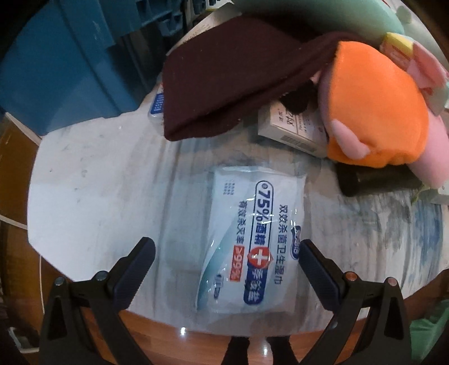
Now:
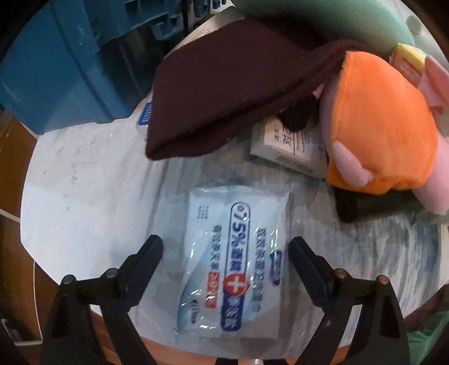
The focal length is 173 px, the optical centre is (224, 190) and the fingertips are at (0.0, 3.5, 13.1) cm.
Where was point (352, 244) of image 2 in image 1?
[356, 217]
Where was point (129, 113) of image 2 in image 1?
[136, 107]
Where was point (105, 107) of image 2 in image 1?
[113, 102]
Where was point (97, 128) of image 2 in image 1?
[104, 123]
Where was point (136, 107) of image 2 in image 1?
[143, 100]
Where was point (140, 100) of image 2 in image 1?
[146, 94]
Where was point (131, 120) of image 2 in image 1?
[140, 112]
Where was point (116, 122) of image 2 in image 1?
[123, 116]
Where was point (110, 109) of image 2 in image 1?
[118, 103]
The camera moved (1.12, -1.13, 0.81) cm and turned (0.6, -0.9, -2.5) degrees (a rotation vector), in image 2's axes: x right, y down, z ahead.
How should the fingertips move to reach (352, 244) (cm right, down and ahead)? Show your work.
In image 1: (356, 217)
Lens distortion: too large to triangulate
Depth ~ 9.1 cm
Right of the camera ~ 8.9 cm
Down from the camera ~ 3.8 cm
From the fingertips = (right, down, depth) - fingertips = (8.9, 3.8, 9.1) - (0.0, 3.5, 13.1) = (8.9, 0.3, -4.0) cm
Between the fingers? no
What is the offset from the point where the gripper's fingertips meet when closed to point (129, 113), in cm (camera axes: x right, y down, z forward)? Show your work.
In image 1: (136, 107)
Lens distortion: too large to triangulate
Depth ~ 15.2 cm
Right of the camera ~ -10.2 cm
Down from the camera ~ -8.2 cm
From the fingertips = (right, down, depth) - fingertips = (-10.2, -8.2, 15.2) - (0.0, 3.5, 13.1) = (-10.2, -11.7, 2.1) cm
Between the fingers? no
